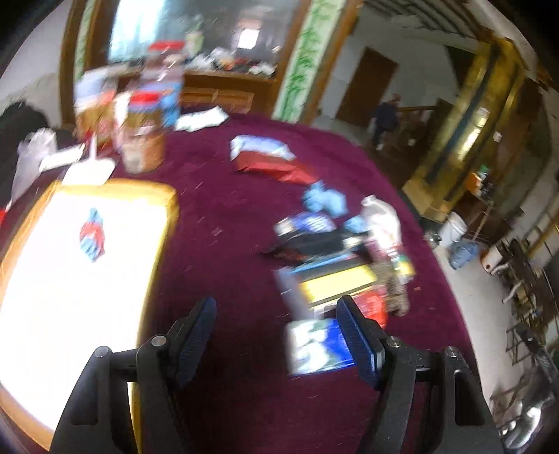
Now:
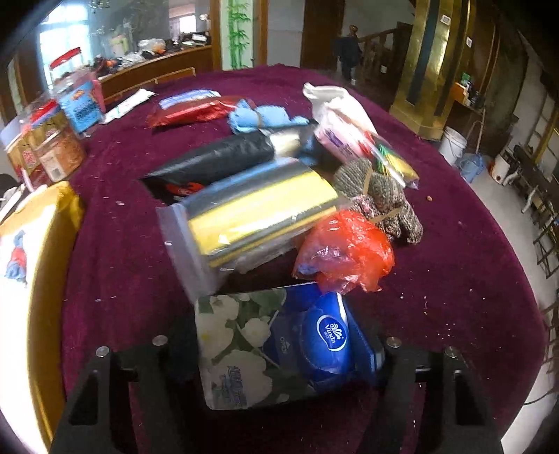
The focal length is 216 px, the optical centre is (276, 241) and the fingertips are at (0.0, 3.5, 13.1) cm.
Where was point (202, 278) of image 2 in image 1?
[303, 313]
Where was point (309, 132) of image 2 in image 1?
[361, 238]
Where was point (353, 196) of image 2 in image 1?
[378, 284]
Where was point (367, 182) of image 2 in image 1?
[387, 278]
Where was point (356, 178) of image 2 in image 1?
[381, 274]
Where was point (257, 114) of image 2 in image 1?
[325, 199]
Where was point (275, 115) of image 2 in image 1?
[337, 202]
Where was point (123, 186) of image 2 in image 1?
[216, 216]
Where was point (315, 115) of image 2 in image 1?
[366, 221]
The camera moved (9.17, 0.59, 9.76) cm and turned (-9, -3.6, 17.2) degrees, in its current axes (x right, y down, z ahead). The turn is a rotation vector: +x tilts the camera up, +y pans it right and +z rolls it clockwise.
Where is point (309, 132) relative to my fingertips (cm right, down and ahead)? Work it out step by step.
Match in image 1: (361, 238)
Lens distortion: too large to triangulate
Estimated depth ≈ 15.1 cm
Right of the camera ≈ 2.6 cm
Down from the camera ≈ -8.5 cm
Offset = (right, down, depth) - fingertips = (2.6, -8.5, 15.1) - (0.0, 3.5, 13.1) = (2.6, -12.0, 2.0) cm
Would the fingertips close on that exact spot? no
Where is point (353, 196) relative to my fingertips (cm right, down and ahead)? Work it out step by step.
Match in image 1: (378, 284)
Lens distortion: too large to triangulate
Estimated depth ≈ 14.1 cm
Right of the camera ≈ 5.4 cm
Down from the camera ≈ -3.1 cm
Offset = (right, down, depth) - fingertips = (5.4, -3.1, 14.1) - (0.0, 3.5, 13.1) = (5.4, -6.6, 1.0) cm
Would the fingertips close on that exact spot? no
